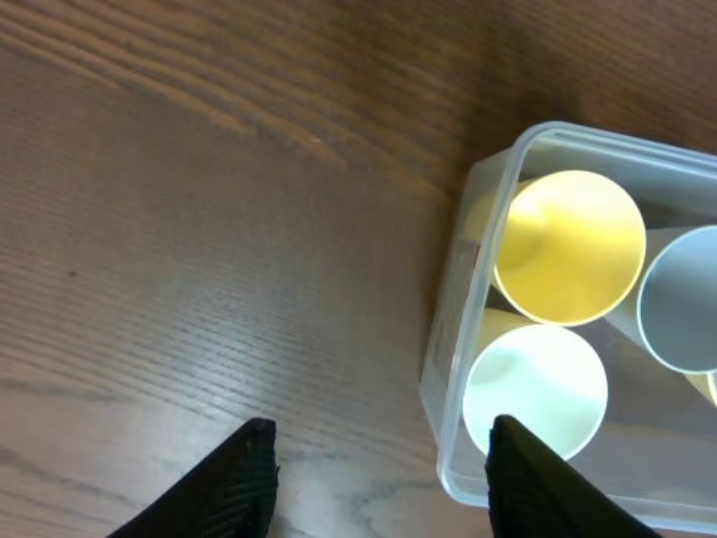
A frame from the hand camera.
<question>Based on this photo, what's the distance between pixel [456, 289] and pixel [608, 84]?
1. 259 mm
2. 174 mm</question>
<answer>2</answer>
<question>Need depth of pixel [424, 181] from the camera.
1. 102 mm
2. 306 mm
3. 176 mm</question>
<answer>2</answer>
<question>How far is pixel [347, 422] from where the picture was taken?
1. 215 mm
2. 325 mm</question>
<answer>2</answer>
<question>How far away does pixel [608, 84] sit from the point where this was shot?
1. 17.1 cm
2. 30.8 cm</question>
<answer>2</answer>
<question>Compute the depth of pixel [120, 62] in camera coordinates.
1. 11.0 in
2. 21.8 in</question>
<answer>1</answer>
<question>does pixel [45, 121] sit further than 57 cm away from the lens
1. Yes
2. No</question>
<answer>2</answer>
